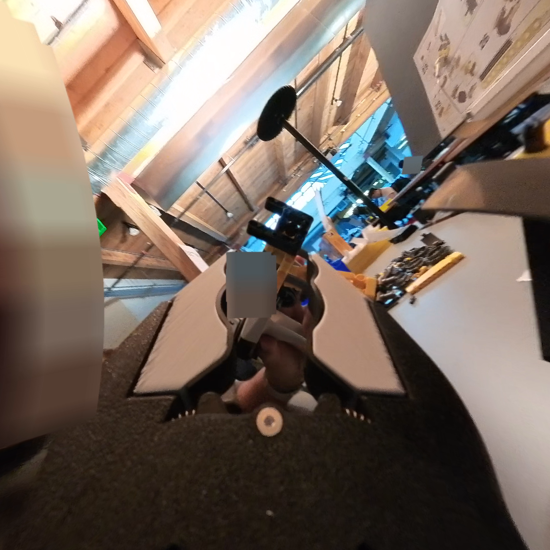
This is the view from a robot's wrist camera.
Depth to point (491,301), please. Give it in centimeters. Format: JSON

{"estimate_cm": 22.0}

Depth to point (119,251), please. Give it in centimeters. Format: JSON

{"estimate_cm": 383.7}

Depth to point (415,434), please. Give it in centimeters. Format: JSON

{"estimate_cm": 5.4}

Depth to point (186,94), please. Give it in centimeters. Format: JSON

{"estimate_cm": 198.8}

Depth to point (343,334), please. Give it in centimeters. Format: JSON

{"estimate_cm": 7.9}

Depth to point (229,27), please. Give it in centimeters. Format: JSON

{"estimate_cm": 181.6}

